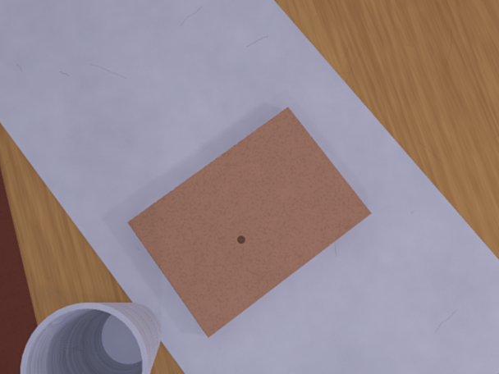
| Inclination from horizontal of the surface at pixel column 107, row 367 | 85° |
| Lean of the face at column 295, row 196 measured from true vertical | 90° |
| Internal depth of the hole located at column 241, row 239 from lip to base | 7 mm |
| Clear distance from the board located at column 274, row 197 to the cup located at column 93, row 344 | 22 mm |
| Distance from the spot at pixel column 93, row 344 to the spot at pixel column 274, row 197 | 164 mm |
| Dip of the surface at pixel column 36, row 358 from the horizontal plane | 85° |
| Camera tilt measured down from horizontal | 82° |
